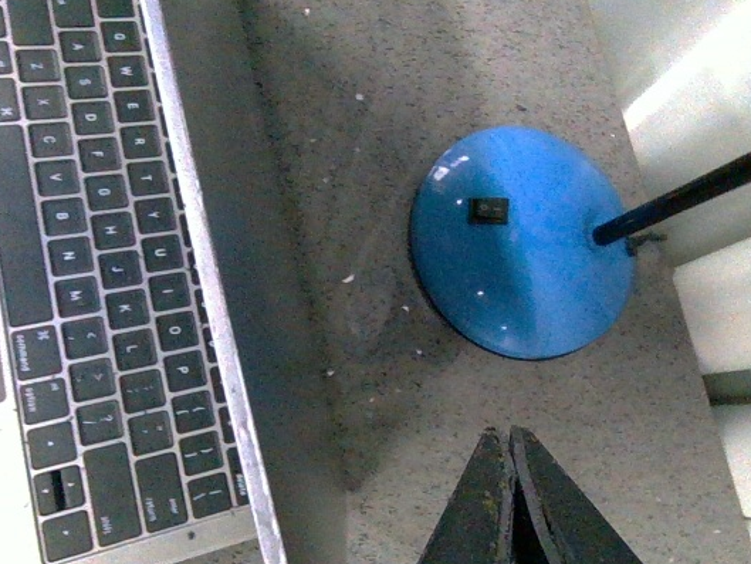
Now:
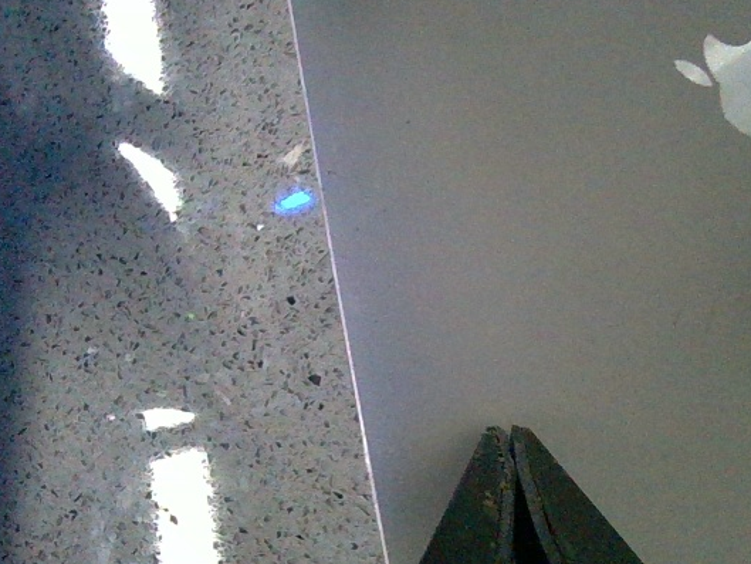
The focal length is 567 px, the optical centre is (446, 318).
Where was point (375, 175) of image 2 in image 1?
out of view
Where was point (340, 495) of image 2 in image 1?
out of view
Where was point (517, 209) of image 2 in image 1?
out of view
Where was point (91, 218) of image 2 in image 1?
out of view
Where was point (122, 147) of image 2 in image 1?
out of view
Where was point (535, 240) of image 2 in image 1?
out of view
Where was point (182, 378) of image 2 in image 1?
out of view
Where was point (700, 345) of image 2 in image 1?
out of view
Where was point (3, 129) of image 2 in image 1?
out of view
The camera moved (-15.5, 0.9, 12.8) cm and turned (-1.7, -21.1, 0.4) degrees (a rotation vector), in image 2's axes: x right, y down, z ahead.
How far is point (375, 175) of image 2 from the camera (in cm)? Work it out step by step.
Match in image 1: out of view, so can't triangulate
Estimated depth ≈ 14.9 cm
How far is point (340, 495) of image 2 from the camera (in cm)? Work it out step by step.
Match in image 1: out of view, so can't triangulate
Estimated depth ≈ 15.1 cm
